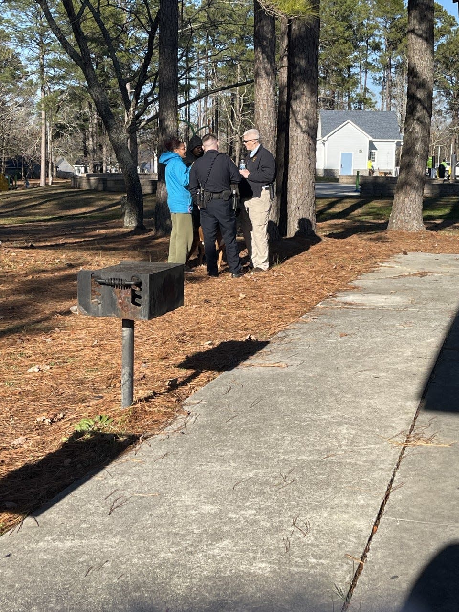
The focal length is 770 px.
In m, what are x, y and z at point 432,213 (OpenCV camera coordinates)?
(5.92, -2.70, 22.34)

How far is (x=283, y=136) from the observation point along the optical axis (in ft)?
51.5

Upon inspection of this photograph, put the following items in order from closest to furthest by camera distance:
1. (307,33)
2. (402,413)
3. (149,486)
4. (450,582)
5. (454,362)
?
(450,582) < (149,486) < (402,413) < (454,362) < (307,33)

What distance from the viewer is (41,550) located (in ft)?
9.80

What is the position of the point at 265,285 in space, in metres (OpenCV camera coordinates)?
(0.44, -0.25, 9.55)

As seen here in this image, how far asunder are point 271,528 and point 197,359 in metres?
3.01

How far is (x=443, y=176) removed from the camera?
150 ft

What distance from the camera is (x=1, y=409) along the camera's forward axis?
5.02 meters

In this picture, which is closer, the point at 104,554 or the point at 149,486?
the point at 104,554

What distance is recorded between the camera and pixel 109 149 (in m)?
65.7

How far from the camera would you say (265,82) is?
1370 cm

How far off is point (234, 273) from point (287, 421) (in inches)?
235

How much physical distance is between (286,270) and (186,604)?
8.29 meters

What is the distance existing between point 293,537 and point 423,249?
1088cm

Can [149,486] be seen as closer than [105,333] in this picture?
Yes

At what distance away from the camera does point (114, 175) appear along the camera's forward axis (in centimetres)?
3881

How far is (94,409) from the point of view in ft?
16.0

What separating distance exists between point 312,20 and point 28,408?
9.62 m

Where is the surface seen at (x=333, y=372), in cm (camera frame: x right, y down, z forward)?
(74, 47, 544)

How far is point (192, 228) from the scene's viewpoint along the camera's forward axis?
10.6 m

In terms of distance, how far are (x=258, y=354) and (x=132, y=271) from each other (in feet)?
6.09

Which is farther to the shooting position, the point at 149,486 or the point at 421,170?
the point at 421,170

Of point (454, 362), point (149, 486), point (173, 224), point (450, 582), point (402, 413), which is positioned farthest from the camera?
point (173, 224)
